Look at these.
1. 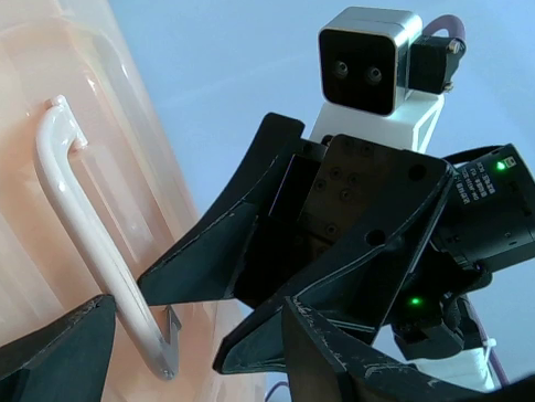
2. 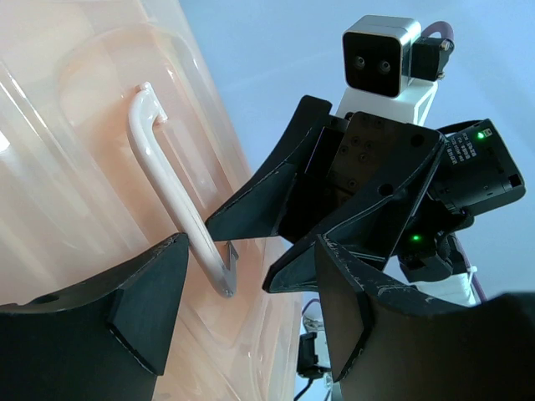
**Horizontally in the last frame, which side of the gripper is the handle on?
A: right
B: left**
B

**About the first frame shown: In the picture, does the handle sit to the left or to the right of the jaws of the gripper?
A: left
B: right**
A

